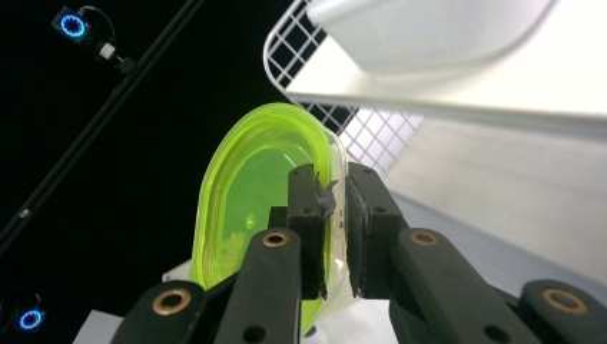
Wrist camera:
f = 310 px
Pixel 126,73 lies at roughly 0.96 m from the camera.
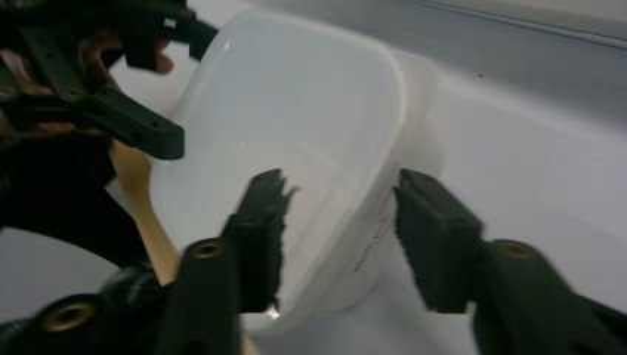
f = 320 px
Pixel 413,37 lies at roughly 0.23 m from the camera.
